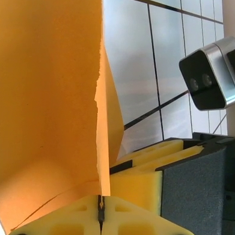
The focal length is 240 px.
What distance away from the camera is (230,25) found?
1.846 feet

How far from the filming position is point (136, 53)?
0.667ft

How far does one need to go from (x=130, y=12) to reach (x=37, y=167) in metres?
0.14

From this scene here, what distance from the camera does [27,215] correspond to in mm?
109

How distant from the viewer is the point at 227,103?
15.0cm

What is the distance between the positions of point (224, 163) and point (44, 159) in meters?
0.10

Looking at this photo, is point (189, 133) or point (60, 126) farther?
point (189, 133)

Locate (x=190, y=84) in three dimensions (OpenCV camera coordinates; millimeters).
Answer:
(52, -24, 178)

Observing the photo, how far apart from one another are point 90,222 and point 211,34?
17.97 inches

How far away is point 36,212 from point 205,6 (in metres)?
0.43

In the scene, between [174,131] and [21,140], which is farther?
[174,131]

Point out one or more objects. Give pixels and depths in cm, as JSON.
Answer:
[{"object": "paper", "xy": [27, 96], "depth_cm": 10.9}]

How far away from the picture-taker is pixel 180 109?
0.29m

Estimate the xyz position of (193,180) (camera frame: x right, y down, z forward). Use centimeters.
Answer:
(3.9, 3.2, 12.5)

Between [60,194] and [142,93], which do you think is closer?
[60,194]

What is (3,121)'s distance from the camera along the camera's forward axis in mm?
99

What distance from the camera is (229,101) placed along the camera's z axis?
5.89 inches

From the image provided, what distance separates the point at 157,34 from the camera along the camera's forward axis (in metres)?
0.24
